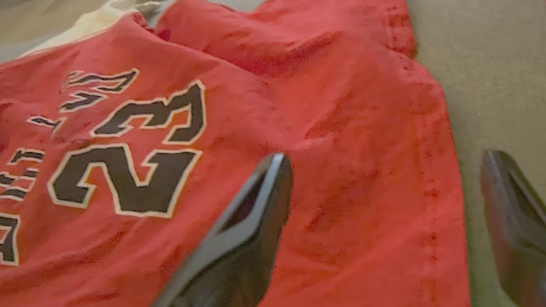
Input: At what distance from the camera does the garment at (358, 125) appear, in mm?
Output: Around 229 millimetres.
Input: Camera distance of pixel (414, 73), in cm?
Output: Around 23.9 centimetres.
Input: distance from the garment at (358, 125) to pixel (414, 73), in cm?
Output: Around 4.3 centimetres.
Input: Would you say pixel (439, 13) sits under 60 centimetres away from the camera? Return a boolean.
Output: True
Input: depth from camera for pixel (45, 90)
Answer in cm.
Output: Around 39.6 centimetres.
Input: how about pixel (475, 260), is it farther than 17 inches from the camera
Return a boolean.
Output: False
